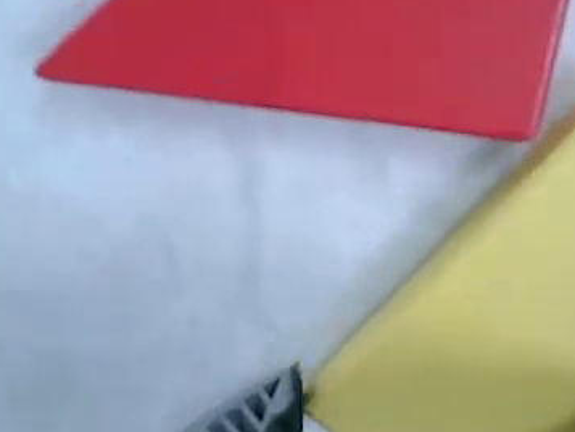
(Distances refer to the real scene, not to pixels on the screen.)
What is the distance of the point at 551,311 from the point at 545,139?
0.027m

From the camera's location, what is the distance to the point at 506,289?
110 millimetres

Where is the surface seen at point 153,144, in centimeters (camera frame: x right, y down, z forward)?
(-2.1, -1.1, 11.7)

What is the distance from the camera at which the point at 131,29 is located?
0.107m

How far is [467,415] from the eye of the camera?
0.385 feet

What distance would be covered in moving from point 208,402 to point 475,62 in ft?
0.243

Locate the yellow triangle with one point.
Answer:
(503, 345)

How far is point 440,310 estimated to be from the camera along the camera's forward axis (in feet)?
0.368

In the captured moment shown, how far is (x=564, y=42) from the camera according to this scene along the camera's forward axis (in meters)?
0.107

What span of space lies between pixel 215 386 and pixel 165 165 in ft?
0.132

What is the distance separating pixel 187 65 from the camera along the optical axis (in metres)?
0.106

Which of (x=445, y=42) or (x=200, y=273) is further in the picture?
(x=200, y=273)

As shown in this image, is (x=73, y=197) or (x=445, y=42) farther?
(x=73, y=197)

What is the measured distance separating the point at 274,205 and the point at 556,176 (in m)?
0.044

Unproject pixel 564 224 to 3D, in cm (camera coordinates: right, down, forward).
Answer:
(4.2, 0.1, 10.7)

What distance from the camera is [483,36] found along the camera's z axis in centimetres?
9.9

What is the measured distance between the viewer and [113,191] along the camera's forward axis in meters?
0.120
